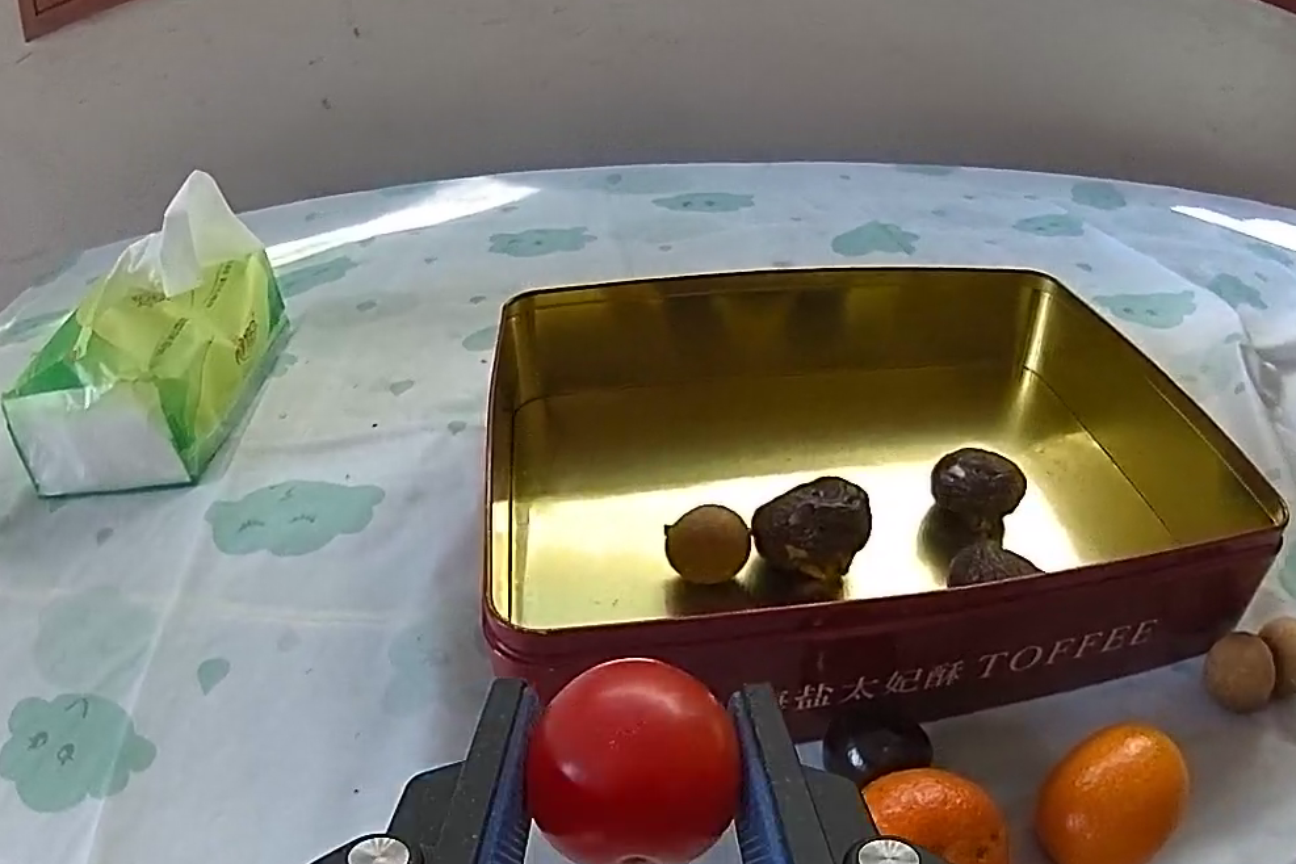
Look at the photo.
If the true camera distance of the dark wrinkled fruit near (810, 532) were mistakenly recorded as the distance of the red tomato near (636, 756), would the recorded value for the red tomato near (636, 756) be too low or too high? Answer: too high
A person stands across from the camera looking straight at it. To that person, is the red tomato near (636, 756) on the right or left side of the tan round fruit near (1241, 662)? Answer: right
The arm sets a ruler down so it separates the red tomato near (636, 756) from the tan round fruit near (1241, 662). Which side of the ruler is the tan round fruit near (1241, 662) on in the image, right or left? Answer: right
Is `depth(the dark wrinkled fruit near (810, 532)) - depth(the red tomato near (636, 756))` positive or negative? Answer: positive
